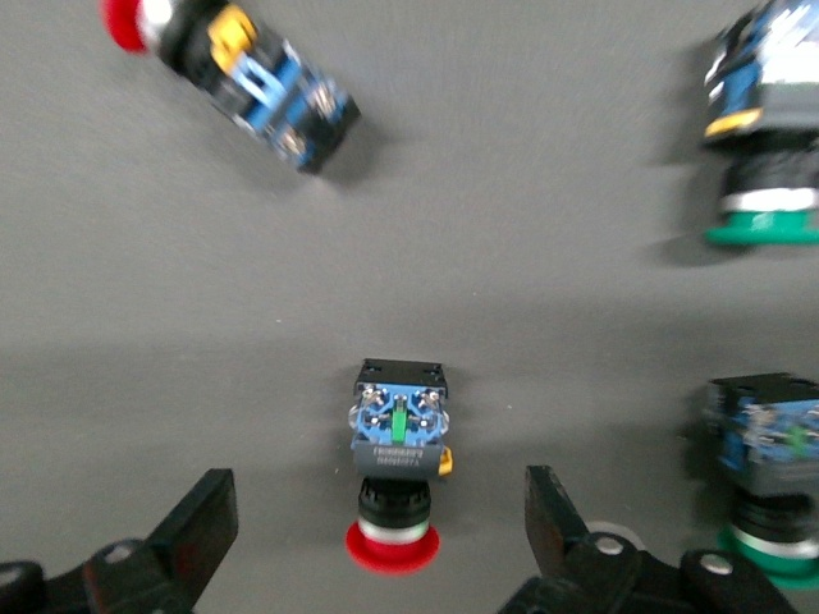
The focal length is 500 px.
**Question:** I'm trying to aim at the red button at (399, 480) — tell me the sideways and up/down shift. [metres]
**Answer:** You'd go 0.005 meters right and 0.001 meters up.

**Question:** Along the approach direction, how far must the gripper still advance to reach the red button at (399, 480)? [metres]
**Answer:** It's 0.014 meters.

